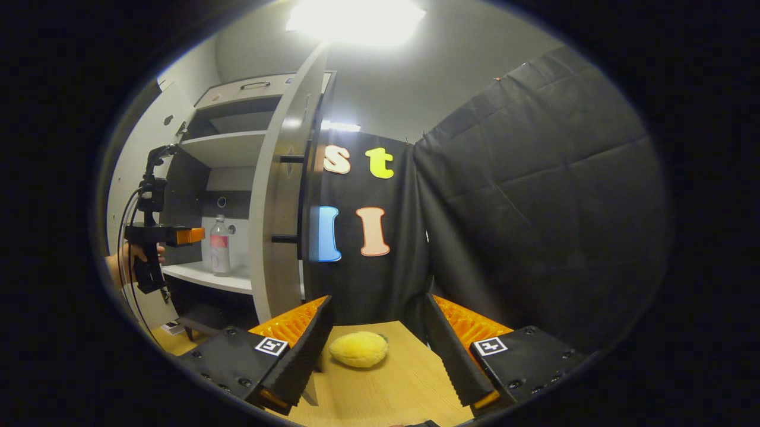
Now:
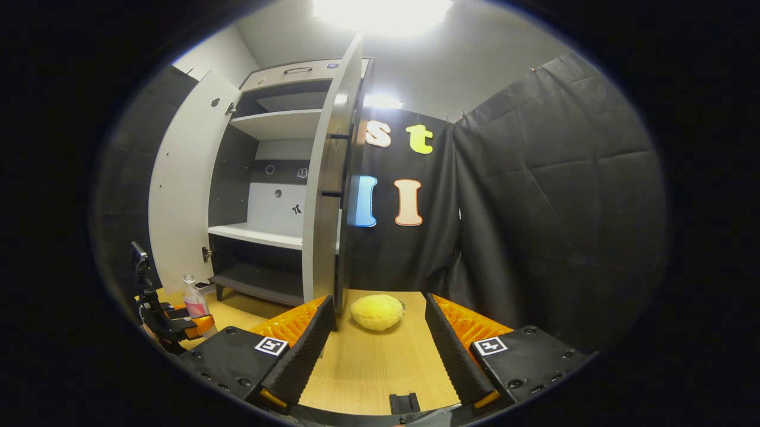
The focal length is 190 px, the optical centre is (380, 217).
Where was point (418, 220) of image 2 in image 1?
[385, 250]
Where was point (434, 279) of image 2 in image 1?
[410, 306]
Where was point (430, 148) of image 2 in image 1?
[391, 172]
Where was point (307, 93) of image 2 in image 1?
[262, 112]
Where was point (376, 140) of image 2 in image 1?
[334, 166]
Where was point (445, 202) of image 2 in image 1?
[411, 227]
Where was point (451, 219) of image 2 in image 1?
[419, 244]
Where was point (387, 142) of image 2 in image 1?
[346, 168]
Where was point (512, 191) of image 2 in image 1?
[482, 209]
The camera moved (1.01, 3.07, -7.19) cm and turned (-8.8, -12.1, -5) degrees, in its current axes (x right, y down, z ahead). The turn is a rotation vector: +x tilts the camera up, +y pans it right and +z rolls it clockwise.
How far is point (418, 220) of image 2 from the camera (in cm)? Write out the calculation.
In image 1: (385, 250)
Lens distortion: small
Corrected for the turn = (385, 250) rotated by (8.8, 12.1, 5) degrees = (424, 223)
Disparity in x = 424 - 418 = 6 px, too small to triangulate
Depth: about 112.7 cm
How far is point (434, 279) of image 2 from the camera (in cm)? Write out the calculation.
In image 1: (410, 306)
Lens distortion: too large to triangulate
Depth: about 117.3 cm
